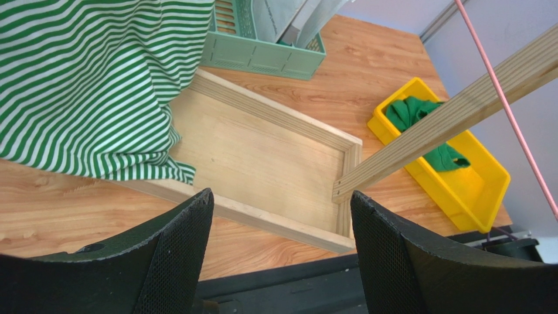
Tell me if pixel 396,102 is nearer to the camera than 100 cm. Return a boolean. true
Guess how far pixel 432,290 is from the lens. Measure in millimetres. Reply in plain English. From where the picture was taken, pixel 432,290 is about 68 mm away.
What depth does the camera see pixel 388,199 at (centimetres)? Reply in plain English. Pixel 388,199 appears at a camera distance of 63.0 cm.
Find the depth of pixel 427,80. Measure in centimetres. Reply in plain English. From where the picture was taken, pixel 427,80 is about 92.2 cm away.
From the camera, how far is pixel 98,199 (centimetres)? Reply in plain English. In this image, the depth of pixel 98,199 is roughly 41.4 cm.
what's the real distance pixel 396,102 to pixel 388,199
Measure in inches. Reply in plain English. From pixel 396,102 to pixel 388,199 it is 10.5 in.
